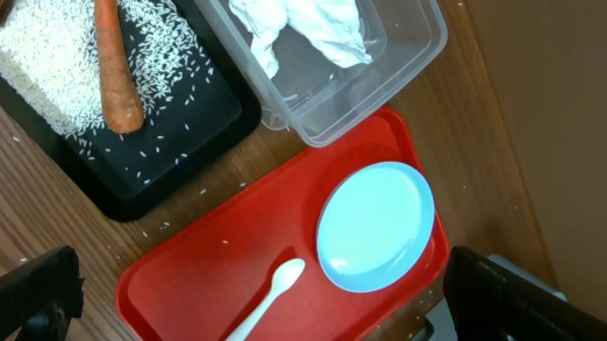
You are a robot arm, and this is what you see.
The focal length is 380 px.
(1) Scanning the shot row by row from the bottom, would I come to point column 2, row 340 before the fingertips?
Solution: Yes.
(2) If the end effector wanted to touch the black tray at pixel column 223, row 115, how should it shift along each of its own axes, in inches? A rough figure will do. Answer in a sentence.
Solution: Move 2 inches to the left, 4 inches down and 12 inches forward.
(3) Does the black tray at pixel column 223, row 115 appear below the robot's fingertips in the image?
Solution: No.
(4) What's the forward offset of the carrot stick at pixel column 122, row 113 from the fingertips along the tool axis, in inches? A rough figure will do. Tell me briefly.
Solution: Approximately 10 inches.
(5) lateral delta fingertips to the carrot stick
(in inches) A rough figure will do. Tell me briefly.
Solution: For the carrot stick: 5 inches to the left.
